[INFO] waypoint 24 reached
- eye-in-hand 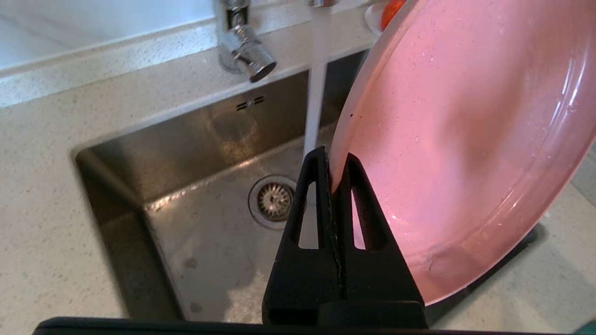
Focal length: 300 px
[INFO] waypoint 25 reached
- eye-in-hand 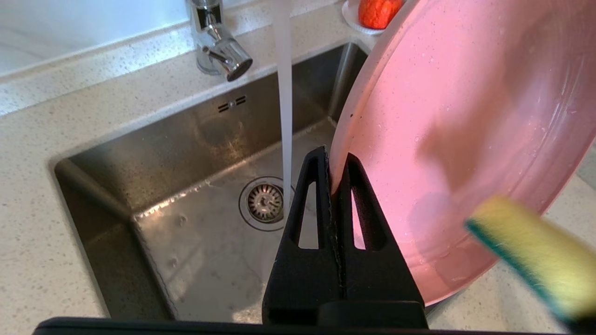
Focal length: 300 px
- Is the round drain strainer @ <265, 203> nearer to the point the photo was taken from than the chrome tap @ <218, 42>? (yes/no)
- No
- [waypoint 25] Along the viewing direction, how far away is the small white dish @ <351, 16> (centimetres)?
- The depth of the small white dish @ <351, 16> is 57.1cm.
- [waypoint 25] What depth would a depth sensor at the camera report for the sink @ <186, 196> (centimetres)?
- The image puts the sink @ <186, 196> at a depth of 62.9cm.
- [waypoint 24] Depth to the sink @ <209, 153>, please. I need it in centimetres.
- The depth of the sink @ <209, 153> is 57.3cm.
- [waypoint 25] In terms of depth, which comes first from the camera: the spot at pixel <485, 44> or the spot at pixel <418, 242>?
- Of the spot at pixel <485, 44> and the spot at pixel <418, 242>, the lower depth value goes to the spot at pixel <485, 44>.
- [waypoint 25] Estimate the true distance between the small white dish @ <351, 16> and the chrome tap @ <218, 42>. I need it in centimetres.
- The vector from the small white dish @ <351, 16> to the chrome tap @ <218, 42> has a length of 29.9cm.
